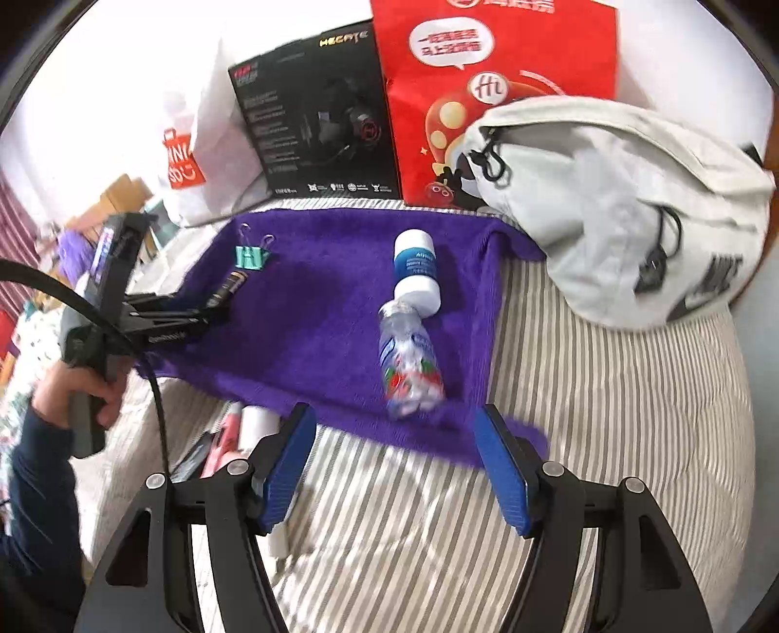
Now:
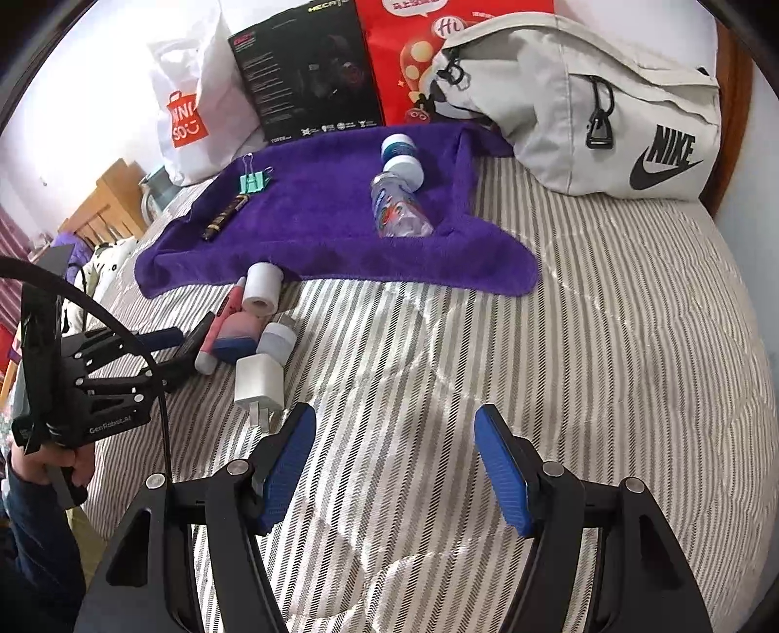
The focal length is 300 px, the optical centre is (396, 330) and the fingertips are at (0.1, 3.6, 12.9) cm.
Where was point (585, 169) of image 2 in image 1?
[624, 310]
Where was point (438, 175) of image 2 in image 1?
[457, 288]
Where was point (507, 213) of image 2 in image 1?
[528, 353]
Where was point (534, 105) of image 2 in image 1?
[584, 223]
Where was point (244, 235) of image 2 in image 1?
[238, 338]
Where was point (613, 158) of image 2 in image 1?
[657, 301]
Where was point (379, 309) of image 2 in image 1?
[379, 478]
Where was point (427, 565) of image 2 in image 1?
out of view
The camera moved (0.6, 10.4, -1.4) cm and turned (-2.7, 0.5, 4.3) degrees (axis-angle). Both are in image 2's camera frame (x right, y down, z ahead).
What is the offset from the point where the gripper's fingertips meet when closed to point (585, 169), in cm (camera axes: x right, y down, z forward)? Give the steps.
Match in image 1: (624, 310)
Lens distortion: too large to triangulate
Estimated depth ≈ 19.6 cm
Right of the camera ≈ 16.6 cm
Down from the camera ≈ -14.1 cm
Offset = (right, down, depth) - fingertips = (16.6, -14.1, 19.6) - (0.1, 3.6, 12.9) = (16.5, -17.7, 6.7) cm
Between the fingers? no
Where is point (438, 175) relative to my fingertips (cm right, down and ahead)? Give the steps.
Match in image 1: (457, 288)
Lens distortion: too large to triangulate
Estimated depth ≈ 26.8 cm
Right of the camera ≈ 4.2 cm
Down from the camera ≈ -15.5 cm
Offset = (right, down, depth) - fingertips = (4.2, -15.5, 26.8) - (0.1, 3.6, 12.9) = (4.1, -19.1, 13.9) cm
Between the fingers? no
